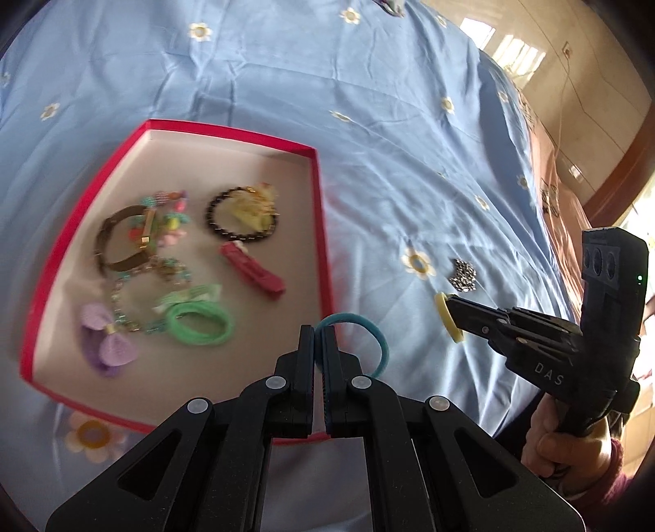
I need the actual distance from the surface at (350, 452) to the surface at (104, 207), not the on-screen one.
27.5 cm
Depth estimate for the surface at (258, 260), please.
19.6 cm
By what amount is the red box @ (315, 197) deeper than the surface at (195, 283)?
7.0 cm
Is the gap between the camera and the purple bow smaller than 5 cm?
nope
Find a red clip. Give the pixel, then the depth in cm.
(253, 270), 17.9 cm
